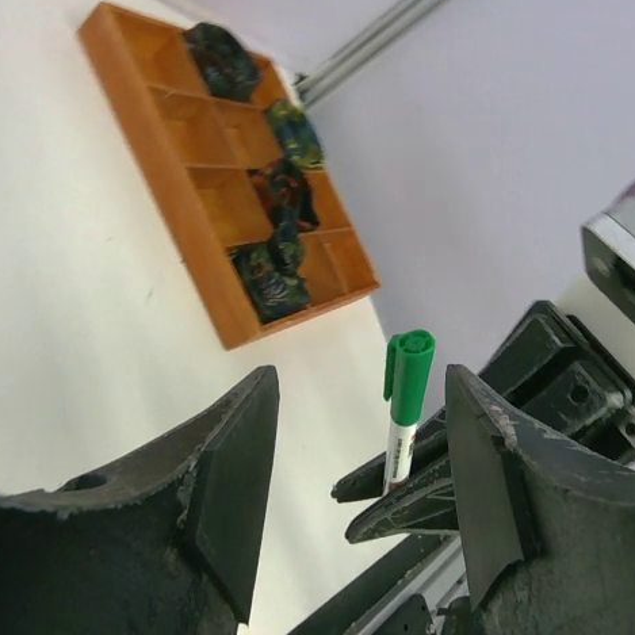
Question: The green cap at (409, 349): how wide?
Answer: 14 mm.

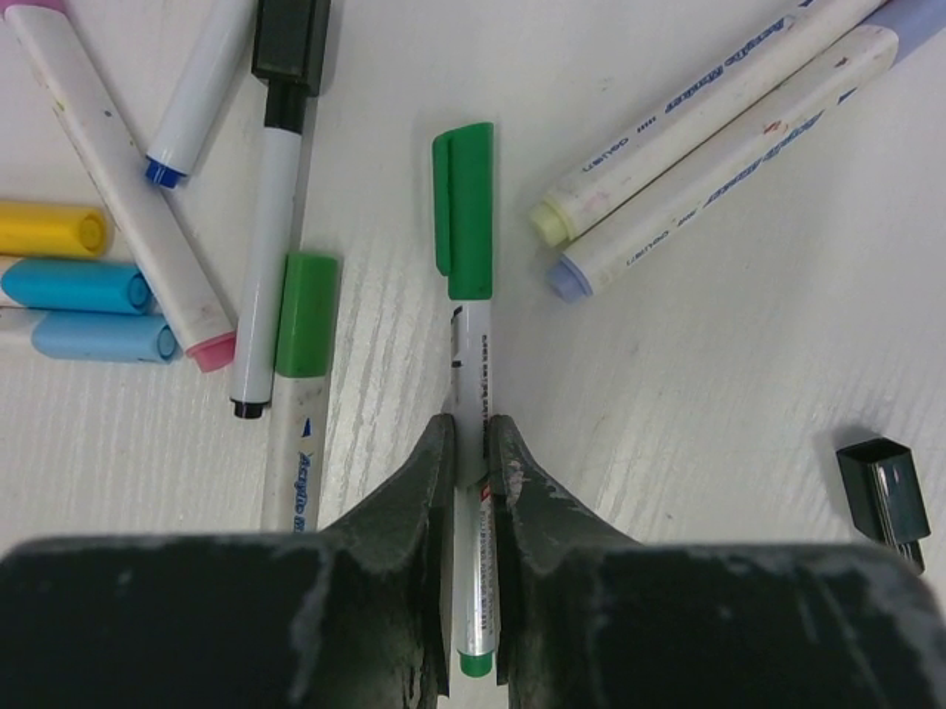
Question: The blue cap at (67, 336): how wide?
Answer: 11 mm.

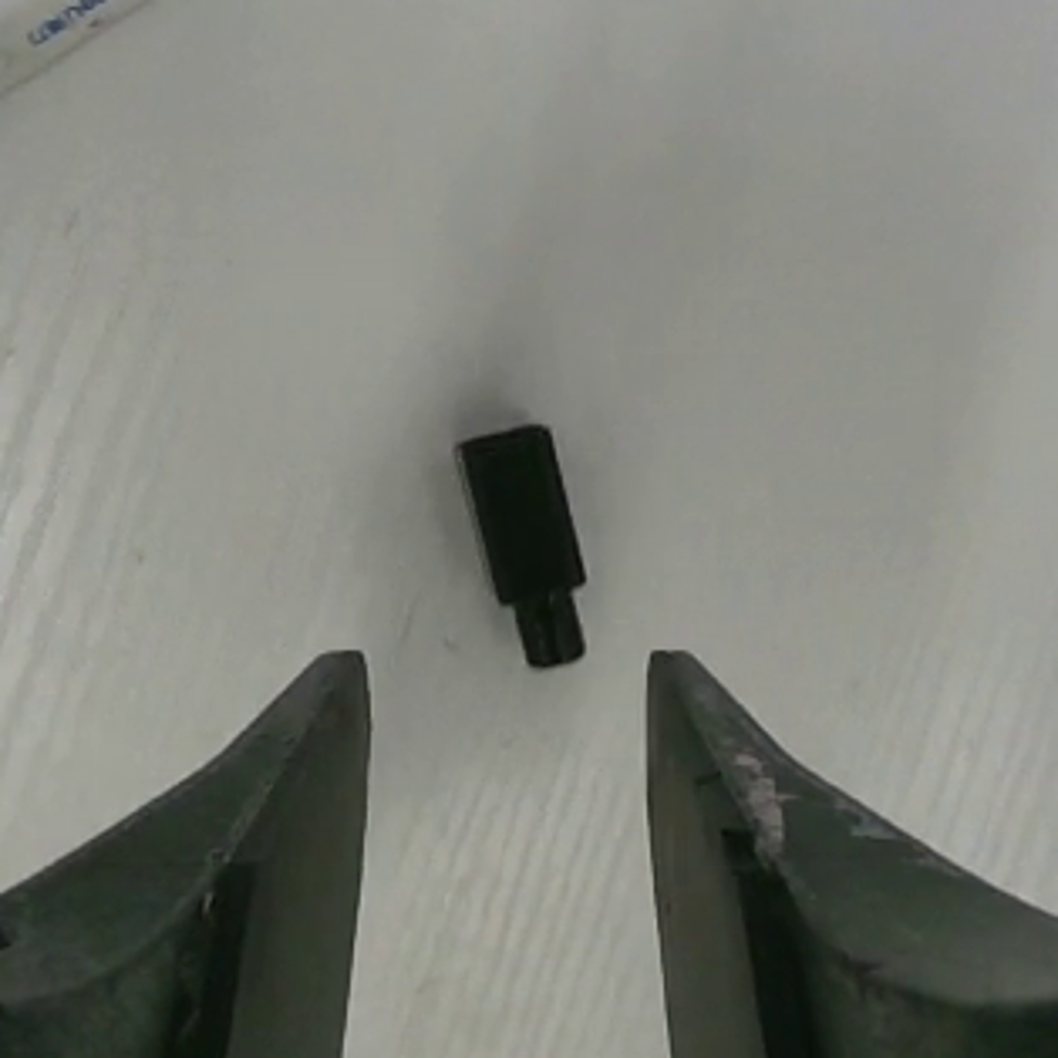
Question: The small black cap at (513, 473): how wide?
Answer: 12 mm.

